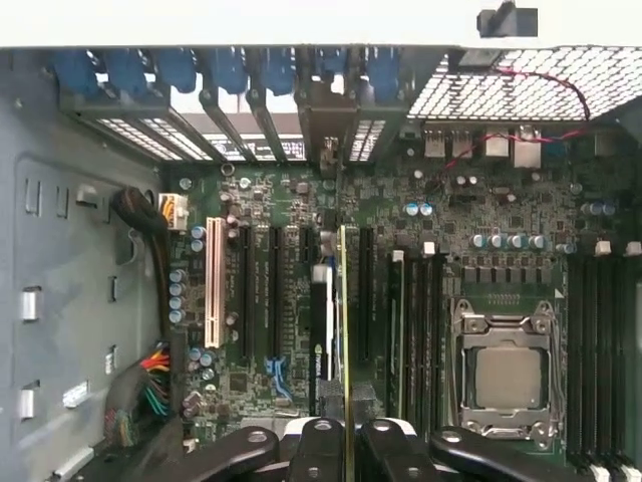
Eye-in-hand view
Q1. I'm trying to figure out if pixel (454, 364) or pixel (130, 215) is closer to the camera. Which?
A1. Pixel (130, 215).

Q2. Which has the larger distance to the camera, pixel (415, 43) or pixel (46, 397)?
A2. Pixel (46, 397).

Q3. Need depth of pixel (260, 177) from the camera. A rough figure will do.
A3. Approx. 11 inches.

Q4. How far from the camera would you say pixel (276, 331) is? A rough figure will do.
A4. Approx. 11 inches.

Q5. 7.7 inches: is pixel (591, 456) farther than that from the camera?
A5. Yes.

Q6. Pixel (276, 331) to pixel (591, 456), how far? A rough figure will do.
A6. Approx. 9 inches.

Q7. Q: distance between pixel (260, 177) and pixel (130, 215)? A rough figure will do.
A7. Approx. 4 inches.

